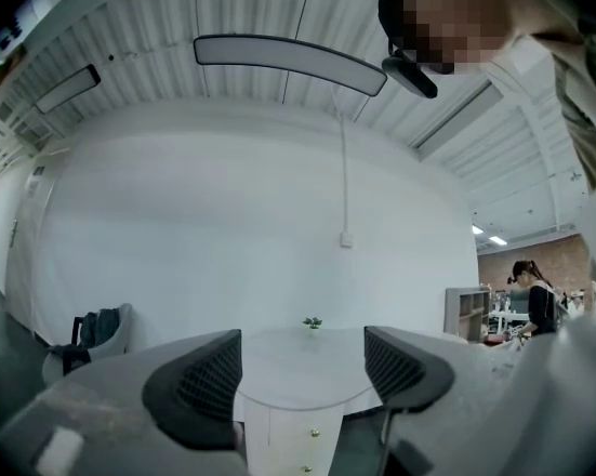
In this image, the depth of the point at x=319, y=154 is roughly 1.183 metres.
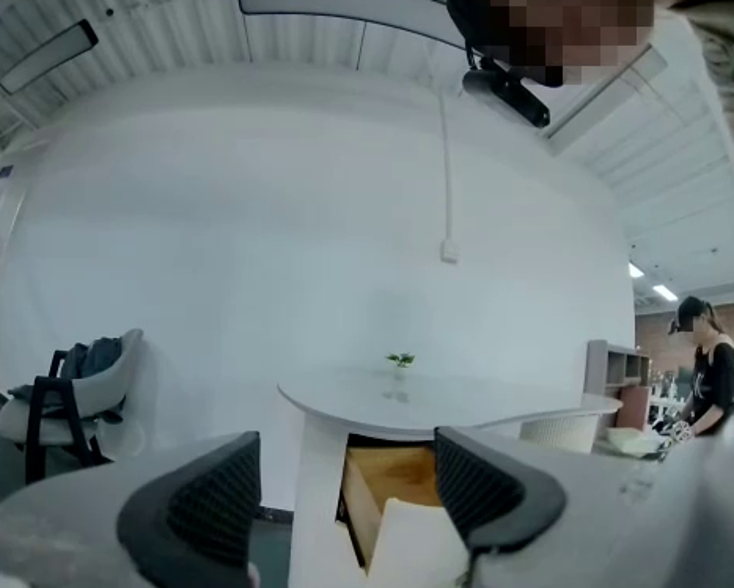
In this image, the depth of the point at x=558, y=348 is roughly 1.150 metres.
